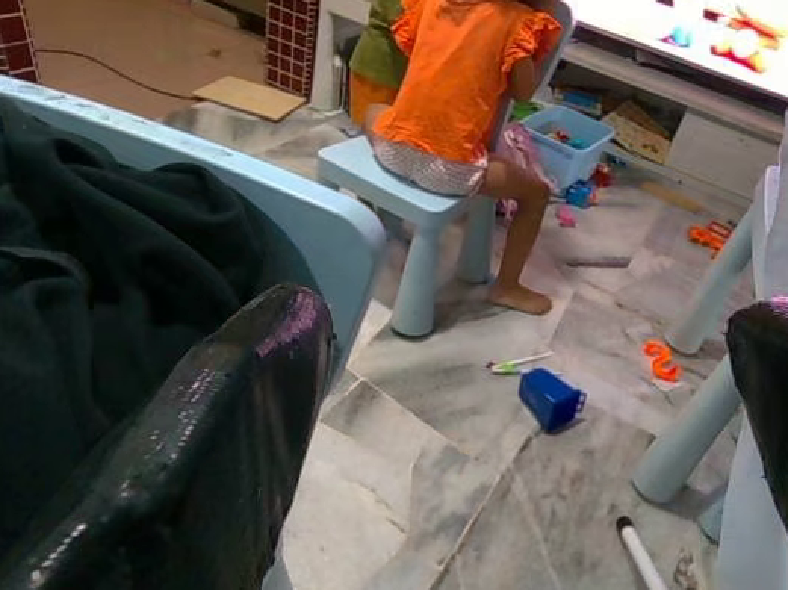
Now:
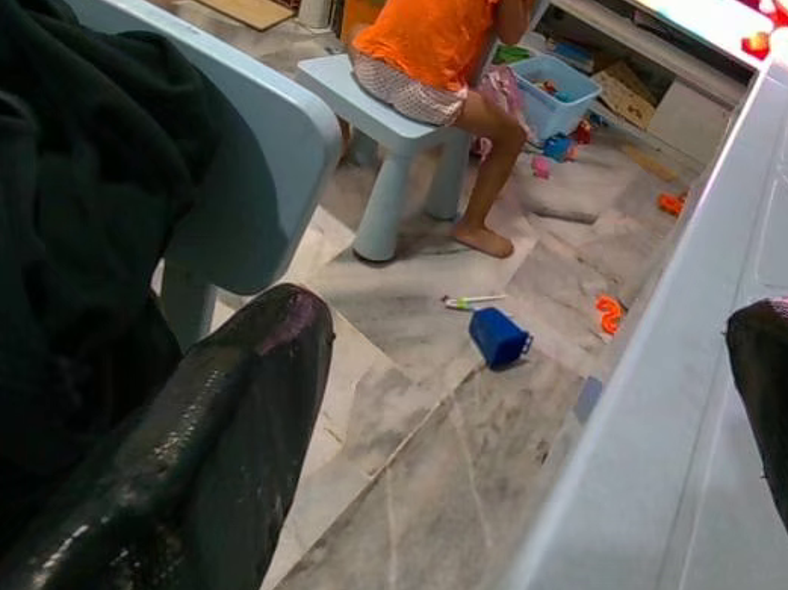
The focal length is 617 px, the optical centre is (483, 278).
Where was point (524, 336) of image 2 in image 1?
[577, 394]
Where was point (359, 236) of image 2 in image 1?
[396, 313]
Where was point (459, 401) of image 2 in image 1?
[519, 472]
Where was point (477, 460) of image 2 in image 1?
[547, 534]
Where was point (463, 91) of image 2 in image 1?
[483, 160]
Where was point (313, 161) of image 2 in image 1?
[361, 268]
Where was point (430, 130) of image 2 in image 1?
[455, 202]
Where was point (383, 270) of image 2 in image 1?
[423, 343]
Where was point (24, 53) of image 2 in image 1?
[70, 209]
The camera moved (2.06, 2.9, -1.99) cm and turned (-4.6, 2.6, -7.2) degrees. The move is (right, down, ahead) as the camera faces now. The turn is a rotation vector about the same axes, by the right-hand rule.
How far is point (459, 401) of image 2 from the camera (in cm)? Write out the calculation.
In image 1: (519, 472)
Lens distortion: small
Corrected for the turn = (519, 472) rotated by (4.6, -2.6, 7.2) degrees = (470, 420)
Disparity in y = 420 - 401 = 19 px
Pixels from centre = 420 - 278 = 142 px
Depth = (focal length · move down - pixels from centre · move ahead) / disparity = (617 · 2.9 - 142 · (-1.99)) / 19 = (1789.3 - (-282.58)) / 19 = 2071.88 / 19 = 109.0 cm
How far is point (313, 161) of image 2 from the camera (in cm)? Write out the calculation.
In image 1: (361, 268)
Lens distortion: small
Corrected for the turn = (361, 268) rotated by (4.6, -2.6, 7.2) degrees = (336, 201)
Disparity in y = 201 - 161 = 40 px
Pixels from centre = 201 - 278 = -77 px
Depth = (focal length · move down - pixels from centre · move ahead) / disparity = (617 · 2.9 - (-77) · (-1.99)) / 40 = (1789.3 - 153.23) / 40 = 1636.07 / 40 = 40.9 cm
